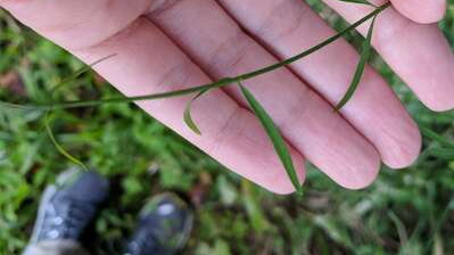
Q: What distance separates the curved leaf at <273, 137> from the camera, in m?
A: approximately 0.291 m
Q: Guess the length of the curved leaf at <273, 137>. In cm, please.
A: approximately 3.5 cm
